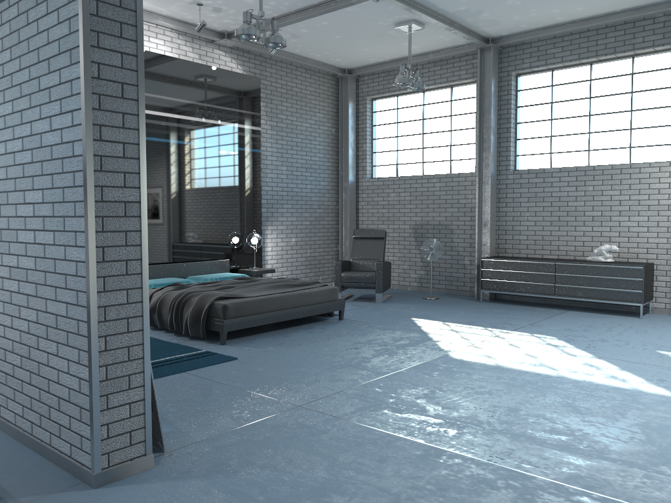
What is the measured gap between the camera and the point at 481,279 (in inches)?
346

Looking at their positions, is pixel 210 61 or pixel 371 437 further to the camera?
pixel 210 61

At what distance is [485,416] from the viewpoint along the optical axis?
3786 mm

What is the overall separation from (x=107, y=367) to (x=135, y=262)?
0.52 m

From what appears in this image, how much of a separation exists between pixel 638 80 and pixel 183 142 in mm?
6324

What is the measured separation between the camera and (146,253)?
9.66 feet

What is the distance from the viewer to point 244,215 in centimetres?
905

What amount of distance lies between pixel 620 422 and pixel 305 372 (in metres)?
2.38

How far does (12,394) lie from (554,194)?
744 centimetres

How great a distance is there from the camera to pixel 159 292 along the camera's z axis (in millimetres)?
6696

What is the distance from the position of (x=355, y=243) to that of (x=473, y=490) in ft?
22.5

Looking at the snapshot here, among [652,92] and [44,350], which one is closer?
[44,350]

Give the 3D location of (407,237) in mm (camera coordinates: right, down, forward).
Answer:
(1279, -249, 10262)

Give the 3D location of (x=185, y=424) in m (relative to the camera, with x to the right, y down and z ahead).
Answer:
(-0.94, 1.08, 3.65)

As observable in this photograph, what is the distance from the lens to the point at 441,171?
9.99 metres

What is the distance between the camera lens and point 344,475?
2923mm

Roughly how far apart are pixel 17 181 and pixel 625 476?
141 inches

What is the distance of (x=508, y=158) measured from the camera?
8987 mm

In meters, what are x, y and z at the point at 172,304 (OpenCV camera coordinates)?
(-1.77, 0.58, 6.30)

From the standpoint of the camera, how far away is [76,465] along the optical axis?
2887 millimetres

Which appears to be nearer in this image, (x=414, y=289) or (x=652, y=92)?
(x=652, y=92)

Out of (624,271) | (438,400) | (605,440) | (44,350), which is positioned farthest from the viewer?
(624,271)

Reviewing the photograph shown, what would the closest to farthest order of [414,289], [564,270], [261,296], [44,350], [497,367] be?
1. [44,350]
2. [497,367]
3. [261,296]
4. [564,270]
5. [414,289]
